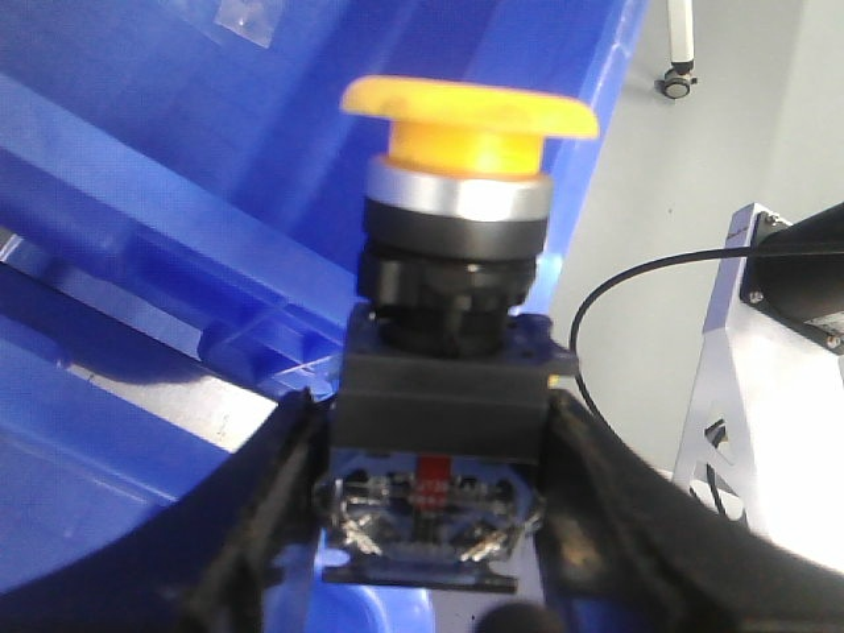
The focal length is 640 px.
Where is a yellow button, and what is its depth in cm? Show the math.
Location: (455, 128)
Edge pixels: (464, 176), (473, 84)
Span in the image = √((473 − 464)² + (176 − 84)²) = 92 px
Physical span ≈ 1.3 cm
Distance = focal length × physical span / span in the image = 640 × 1.3 / 92 = 9.0 cm
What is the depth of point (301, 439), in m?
0.10
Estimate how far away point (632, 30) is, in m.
0.24
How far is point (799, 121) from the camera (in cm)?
178.8
